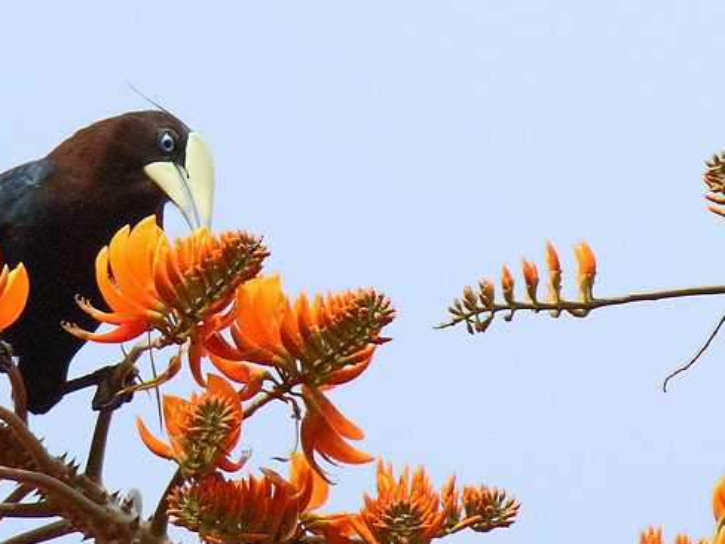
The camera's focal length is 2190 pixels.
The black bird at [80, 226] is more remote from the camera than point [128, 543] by 14 inches.
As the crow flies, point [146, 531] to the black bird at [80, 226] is 15 inches.
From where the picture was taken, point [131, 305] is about 31 inches away.
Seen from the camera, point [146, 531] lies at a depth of 35 inches.
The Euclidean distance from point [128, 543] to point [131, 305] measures 5 inches.
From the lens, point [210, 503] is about 31 inches away.
